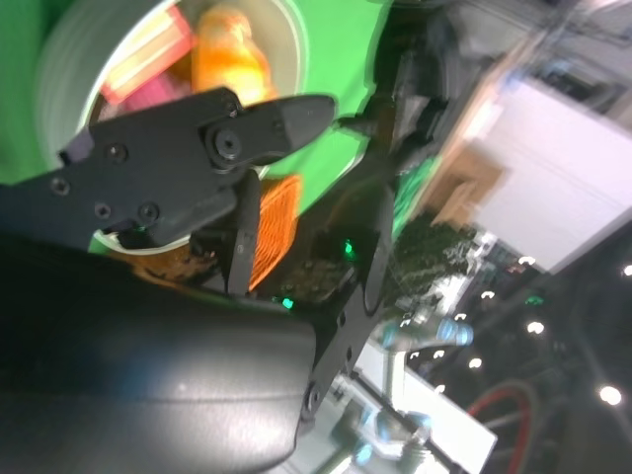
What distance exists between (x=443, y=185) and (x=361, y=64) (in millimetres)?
1708

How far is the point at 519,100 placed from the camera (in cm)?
196.0

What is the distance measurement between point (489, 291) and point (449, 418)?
3.193 metres

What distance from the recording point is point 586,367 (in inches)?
131.70

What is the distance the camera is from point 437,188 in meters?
2.196

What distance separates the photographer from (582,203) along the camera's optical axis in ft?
6.759

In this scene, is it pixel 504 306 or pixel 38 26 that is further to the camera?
pixel 504 306

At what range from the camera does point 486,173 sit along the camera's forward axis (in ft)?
7.202

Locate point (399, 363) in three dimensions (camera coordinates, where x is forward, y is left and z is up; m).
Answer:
(1.563, -0.324, -0.522)

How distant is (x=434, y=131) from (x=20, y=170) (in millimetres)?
331

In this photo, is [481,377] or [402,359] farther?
[481,377]

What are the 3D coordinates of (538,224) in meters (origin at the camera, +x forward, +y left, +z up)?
(2.297, -1.316, 0.068)

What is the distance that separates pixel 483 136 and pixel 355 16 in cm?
195.0

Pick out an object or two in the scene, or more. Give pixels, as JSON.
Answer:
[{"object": "bread", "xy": [226, 48]}]

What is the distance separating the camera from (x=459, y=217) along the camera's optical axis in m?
2.285

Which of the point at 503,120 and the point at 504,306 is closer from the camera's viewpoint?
the point at 503,120

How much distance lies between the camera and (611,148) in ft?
5.964

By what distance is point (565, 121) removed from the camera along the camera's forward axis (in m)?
1.883
